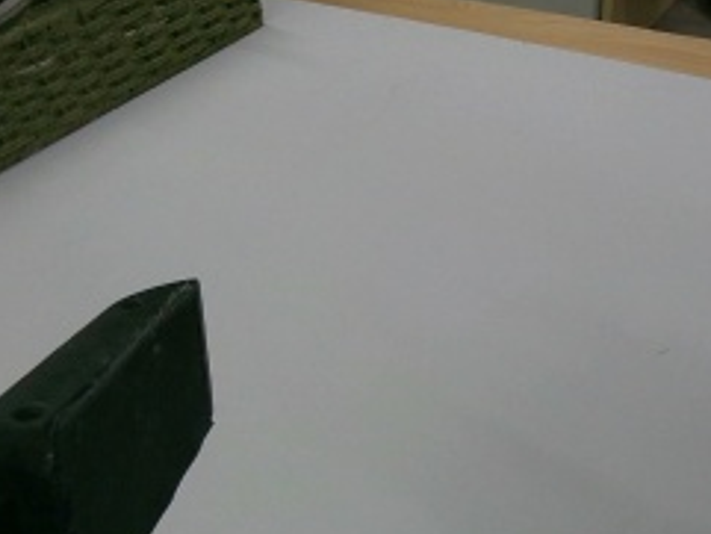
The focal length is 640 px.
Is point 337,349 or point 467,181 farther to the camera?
point 467,181

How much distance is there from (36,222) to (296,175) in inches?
6.05

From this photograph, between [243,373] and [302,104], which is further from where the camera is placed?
[302,104]

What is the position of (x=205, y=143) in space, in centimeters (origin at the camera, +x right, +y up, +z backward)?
(-9.6, 8.0, -42.7)

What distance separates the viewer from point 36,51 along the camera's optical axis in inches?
17.08

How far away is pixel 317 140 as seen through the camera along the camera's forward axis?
0.406m

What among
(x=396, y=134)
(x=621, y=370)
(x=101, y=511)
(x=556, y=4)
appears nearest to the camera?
(x=101, y=511)

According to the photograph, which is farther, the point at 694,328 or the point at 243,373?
the point at 243,373

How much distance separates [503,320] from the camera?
273mm

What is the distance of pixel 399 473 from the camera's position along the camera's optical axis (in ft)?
0.759

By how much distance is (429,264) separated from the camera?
1.008 ft

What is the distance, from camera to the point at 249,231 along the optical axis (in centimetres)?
35.2

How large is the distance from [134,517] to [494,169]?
12.01 inches

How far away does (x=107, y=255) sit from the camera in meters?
0.358

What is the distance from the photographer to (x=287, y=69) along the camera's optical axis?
48.6 centimetres

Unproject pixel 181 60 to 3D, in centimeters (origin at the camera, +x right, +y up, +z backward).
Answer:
(-13.2, 15.9, -50.9)

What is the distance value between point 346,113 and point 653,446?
286mm

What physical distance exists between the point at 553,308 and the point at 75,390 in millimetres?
234

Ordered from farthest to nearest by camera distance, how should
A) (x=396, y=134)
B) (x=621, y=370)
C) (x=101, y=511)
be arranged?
(x=396, y=134)
(x=621, y=370)
(x=101, y=511)

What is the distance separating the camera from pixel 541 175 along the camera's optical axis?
0.342 metres

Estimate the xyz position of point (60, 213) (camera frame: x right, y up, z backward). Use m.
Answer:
(-0.172, 0.031, -0.396)

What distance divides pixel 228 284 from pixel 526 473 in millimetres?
171

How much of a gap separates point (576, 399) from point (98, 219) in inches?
11.18
